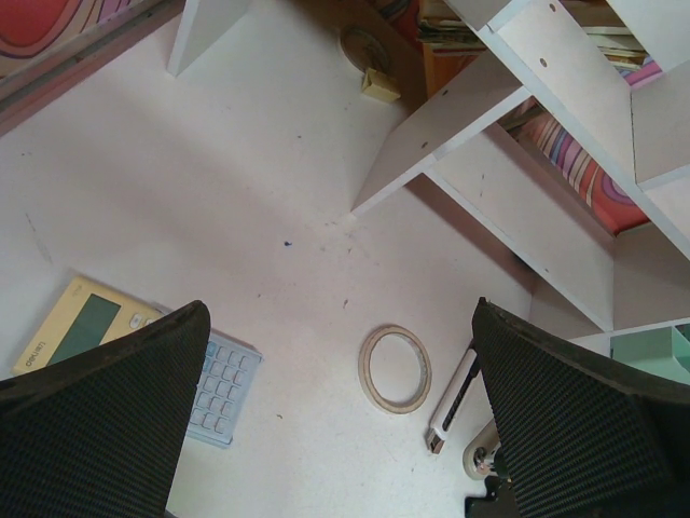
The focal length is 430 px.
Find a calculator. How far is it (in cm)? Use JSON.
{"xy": [231, 364], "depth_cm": 35.4}
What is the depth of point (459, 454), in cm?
47.2
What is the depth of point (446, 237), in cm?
58.1
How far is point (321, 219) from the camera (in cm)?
47.6
